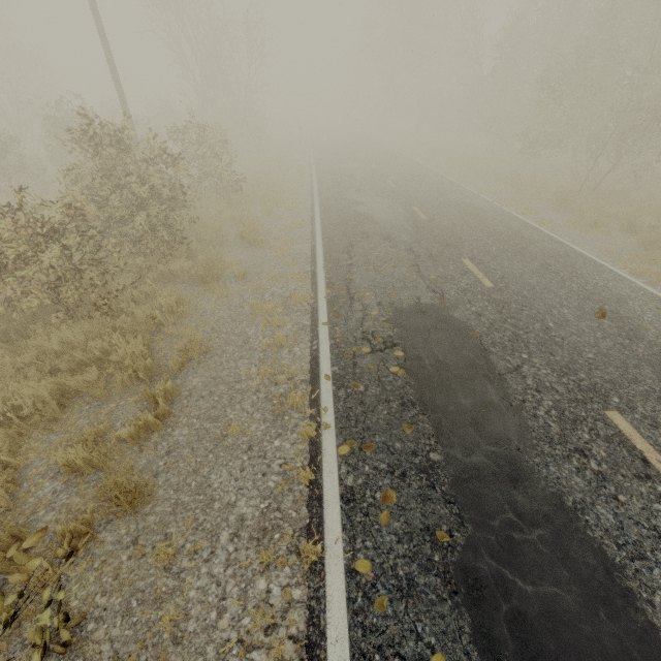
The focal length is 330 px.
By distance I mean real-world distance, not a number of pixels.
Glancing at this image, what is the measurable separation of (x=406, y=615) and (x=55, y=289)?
24.1 feet

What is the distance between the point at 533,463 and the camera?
3.67 m

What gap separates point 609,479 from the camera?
350 cm

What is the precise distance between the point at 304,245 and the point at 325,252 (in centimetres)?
114

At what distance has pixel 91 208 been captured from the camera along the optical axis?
21.4ft

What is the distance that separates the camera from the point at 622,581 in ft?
9.07

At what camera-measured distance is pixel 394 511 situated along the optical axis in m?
3.31

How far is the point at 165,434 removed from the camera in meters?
4.32

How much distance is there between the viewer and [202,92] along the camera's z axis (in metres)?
23.0

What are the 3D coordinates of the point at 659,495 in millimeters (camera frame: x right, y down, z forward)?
(3344, 1674, 3359)

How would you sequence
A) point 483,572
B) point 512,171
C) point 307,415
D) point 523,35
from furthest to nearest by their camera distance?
point 523,35
point 512,171
point 307,415
point 483,572

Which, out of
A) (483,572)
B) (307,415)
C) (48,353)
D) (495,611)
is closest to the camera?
(495,611)

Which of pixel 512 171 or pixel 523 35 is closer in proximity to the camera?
pixel 512 171

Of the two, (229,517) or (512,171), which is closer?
(229,517)

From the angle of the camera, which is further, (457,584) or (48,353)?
(48,353)

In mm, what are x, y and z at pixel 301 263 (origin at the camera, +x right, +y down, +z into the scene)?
(-779, -1764, 8750)

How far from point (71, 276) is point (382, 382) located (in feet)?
18.7

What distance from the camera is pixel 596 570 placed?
2834mm

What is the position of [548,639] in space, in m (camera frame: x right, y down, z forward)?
(1.65, 2.33, 2.49)

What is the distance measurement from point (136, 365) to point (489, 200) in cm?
1417

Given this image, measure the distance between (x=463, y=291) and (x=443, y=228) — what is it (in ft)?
13.8

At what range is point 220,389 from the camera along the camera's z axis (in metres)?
4.98
